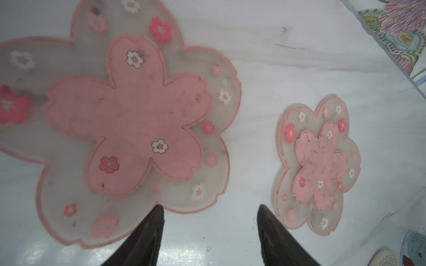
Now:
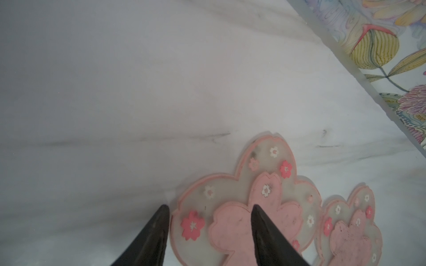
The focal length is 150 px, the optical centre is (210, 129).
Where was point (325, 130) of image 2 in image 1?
[285, 28]
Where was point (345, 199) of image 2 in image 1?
[313, 109]
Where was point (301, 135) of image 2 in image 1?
[255, 28]
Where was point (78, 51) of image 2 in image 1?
out of view
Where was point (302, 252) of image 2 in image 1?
[263, 153]
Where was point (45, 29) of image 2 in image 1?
out of view
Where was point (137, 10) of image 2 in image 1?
out of view
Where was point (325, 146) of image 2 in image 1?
[286, 46]
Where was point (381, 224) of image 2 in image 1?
[358, 143]
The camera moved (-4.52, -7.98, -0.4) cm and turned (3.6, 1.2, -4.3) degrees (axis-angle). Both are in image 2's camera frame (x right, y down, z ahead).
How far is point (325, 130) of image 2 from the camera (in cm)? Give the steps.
Match in image 1: (285, 28)
Lens distortion: small, but non-square pixels can throw off triangulation
Depth by eye ≈ 16.0 cm
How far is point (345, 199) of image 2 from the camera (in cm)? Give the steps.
Match in image 1: (313, 109)
Lens distortion: small, but non-square pixels can throw off triangulation
Depth by eye ≈ 17.8 cm
